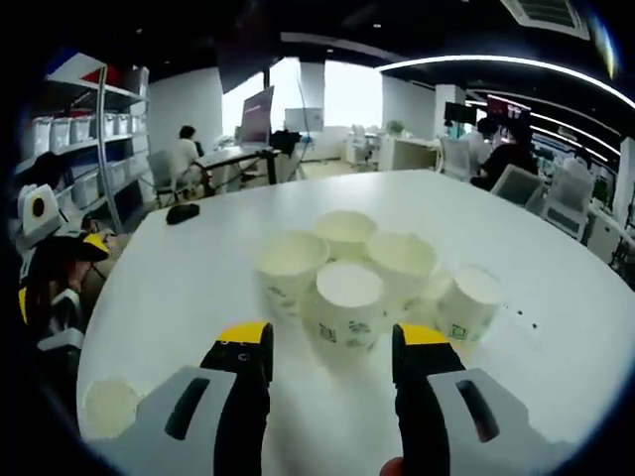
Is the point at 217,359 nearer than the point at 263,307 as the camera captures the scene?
Yes

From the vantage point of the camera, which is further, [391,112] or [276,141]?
[391,112]

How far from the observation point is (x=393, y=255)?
0.192 metres

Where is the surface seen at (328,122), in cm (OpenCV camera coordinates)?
(-4.7, -250.9, 439.5)

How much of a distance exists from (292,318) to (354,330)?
100 millimetres

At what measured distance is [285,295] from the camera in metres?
0.177

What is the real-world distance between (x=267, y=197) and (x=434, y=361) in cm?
55.4

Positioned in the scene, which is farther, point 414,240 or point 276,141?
point 276,141

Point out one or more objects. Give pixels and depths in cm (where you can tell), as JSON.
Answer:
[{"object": "white table", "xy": [198, 288], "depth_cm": 24.6}, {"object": "lone cup", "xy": [109, 407]}]

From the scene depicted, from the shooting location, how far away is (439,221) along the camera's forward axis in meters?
0.433

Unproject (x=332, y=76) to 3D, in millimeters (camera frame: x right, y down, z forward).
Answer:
(44, -3614, 3953)

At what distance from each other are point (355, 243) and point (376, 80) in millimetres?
5801

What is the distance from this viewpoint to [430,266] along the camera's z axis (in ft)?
0.603

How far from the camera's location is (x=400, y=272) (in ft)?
0.553

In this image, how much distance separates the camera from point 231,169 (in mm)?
1922

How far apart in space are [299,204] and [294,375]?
1.324ft

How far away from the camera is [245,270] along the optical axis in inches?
11.30

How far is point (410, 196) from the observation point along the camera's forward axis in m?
0.572
